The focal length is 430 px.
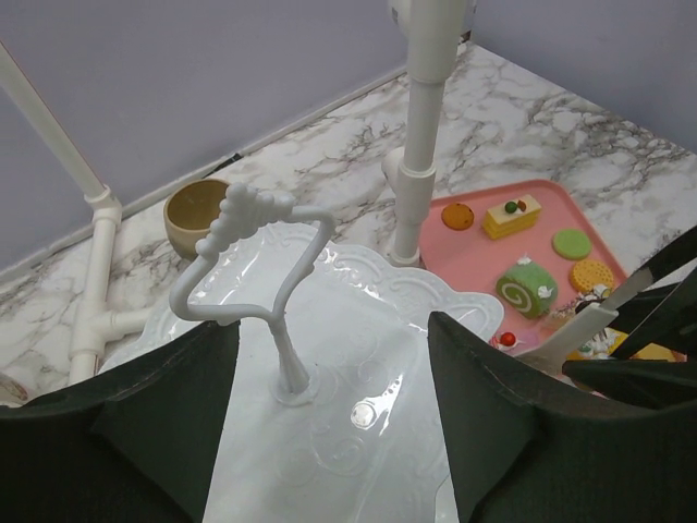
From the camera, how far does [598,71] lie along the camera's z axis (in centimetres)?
70.1

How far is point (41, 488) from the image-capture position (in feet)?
0.19

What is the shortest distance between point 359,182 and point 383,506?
1.651 ft

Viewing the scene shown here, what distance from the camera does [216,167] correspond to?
0.65 meters

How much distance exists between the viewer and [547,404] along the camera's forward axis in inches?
2.77

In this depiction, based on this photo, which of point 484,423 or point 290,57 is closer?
point 484,423

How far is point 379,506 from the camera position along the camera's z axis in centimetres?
15.9

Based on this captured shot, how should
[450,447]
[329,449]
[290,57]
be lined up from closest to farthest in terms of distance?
[450,447] → [329,449] → [290,57]

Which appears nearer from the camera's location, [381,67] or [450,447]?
[450,447]

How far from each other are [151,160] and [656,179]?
71.1 centimetres

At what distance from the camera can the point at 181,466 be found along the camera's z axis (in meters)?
0.10

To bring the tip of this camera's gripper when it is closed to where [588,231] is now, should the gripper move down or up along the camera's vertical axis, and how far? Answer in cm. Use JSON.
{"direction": "up", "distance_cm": 6.3}

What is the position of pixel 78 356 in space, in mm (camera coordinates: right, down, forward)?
(-288, 95, 445)

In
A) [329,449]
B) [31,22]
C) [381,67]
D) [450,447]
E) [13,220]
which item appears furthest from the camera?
[381,67]

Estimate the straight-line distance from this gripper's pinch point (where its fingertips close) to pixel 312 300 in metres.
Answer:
0.06

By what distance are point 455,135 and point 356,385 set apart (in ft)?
1.86

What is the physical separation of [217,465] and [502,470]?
130 millimetres

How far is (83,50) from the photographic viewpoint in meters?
0.47

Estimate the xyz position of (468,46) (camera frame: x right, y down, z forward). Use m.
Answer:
(0.224, -0.423, 0.812)

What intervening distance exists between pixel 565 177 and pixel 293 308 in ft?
1.76

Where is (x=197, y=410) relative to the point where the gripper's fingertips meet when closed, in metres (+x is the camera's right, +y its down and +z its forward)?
(-0.033, 0.018, -0.040)

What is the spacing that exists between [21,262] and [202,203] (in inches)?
10.89

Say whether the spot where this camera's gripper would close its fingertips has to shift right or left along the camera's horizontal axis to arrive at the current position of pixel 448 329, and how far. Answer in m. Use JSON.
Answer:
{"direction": "right", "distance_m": 0.034}

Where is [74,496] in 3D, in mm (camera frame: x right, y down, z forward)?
(-42, 35, 64)

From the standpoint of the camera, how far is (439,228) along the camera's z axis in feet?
1.82

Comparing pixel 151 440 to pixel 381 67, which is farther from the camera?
pixel 381 67

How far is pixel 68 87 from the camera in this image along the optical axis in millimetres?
478
